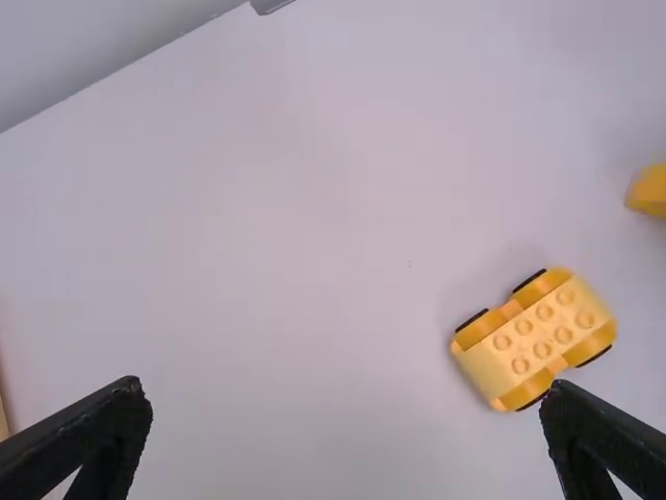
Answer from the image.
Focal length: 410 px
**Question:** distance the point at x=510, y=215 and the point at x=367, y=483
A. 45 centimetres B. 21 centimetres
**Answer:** B

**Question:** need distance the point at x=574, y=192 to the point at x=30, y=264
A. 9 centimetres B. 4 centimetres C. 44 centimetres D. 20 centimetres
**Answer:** C

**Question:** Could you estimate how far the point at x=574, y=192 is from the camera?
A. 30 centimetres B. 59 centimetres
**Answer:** A

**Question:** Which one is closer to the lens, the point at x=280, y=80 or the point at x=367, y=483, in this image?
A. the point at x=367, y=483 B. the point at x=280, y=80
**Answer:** A

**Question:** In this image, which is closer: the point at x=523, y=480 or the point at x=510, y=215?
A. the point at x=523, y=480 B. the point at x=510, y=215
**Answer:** A

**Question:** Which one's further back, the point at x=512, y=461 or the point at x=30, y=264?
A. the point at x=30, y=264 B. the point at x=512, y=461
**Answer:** A

